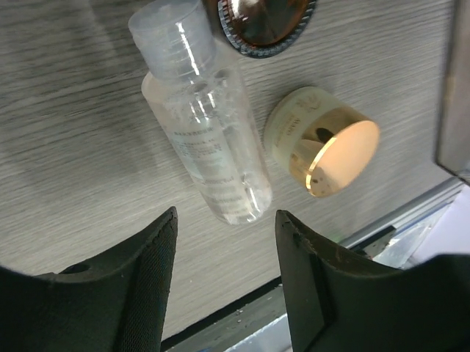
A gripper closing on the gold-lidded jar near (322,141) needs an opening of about 0.07 meters.
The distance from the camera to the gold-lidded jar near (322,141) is 0.15 meters.
